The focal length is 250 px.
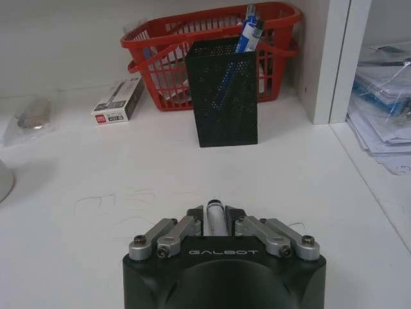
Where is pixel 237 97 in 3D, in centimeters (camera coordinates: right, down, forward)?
(3.9, -6.4, 27.2)

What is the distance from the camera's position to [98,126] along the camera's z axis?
406mm

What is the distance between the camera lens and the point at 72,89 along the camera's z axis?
1.873ft

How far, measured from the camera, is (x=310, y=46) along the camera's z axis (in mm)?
305

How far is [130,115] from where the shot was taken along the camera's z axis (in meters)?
0.41

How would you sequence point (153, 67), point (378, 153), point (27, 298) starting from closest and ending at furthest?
1. point (27, 298)
2. point (378, 153)
3. point (153, 67)

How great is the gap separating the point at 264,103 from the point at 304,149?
124 millimetres

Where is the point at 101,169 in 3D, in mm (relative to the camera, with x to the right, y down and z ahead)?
(-125, 15, 311)

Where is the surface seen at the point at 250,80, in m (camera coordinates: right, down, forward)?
(0.050, -0.078, 0.260)

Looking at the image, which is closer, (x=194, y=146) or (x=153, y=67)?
(x=194, y=146)

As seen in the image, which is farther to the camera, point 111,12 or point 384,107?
point 111,12

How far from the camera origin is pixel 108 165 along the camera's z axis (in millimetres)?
314

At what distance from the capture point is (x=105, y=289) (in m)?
0.19

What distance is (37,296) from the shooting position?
0.19 metres

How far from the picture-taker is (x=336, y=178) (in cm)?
24.2

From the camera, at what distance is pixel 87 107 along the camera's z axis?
1.562 ft

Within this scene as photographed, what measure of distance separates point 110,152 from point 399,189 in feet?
1.05

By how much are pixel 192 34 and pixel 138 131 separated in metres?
0.15

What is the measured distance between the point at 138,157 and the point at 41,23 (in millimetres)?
395

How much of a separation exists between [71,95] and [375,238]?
0.58 metres

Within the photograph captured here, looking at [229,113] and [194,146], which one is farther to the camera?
[194,146]

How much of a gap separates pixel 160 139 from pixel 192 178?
99mm

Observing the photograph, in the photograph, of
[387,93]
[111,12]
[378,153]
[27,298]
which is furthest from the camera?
[111,12]
